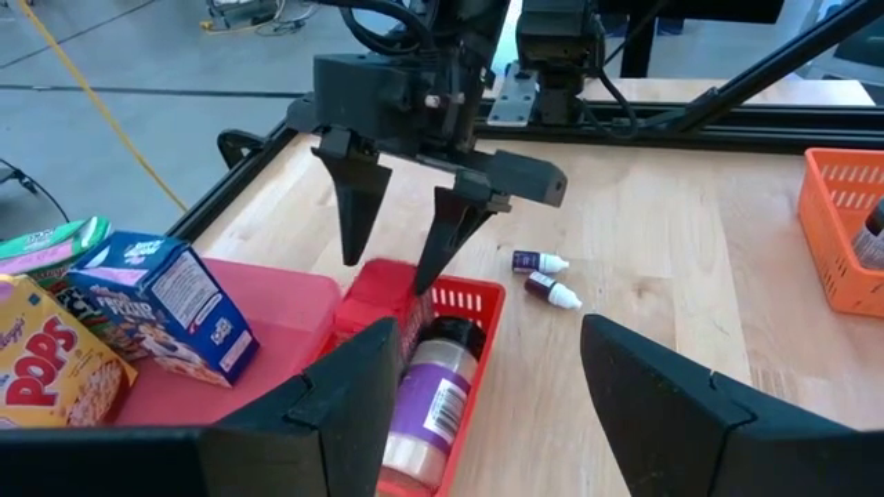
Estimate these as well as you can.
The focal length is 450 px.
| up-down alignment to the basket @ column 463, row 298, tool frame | 9 cm down |
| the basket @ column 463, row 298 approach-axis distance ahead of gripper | 21 cm |
